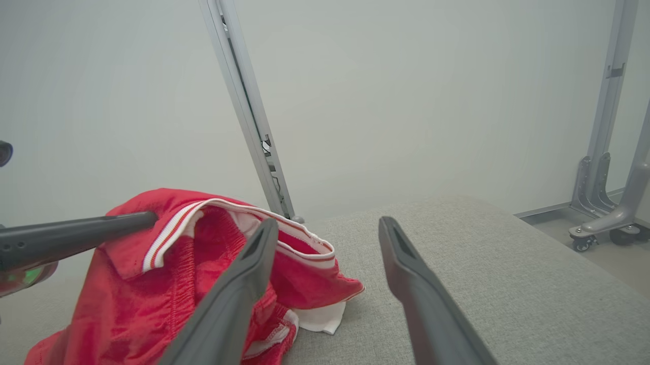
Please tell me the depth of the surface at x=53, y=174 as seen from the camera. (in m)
0.644 m, roughly.
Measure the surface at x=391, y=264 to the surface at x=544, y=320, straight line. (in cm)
About 22.0 cm apart.
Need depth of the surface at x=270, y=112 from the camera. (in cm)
Approximately 66.0 cm.
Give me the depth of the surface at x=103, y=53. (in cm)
I'd say 56.2 cm.
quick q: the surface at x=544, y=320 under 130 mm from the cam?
No.
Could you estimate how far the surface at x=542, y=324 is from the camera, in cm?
Its depth is about 20.3 cm.
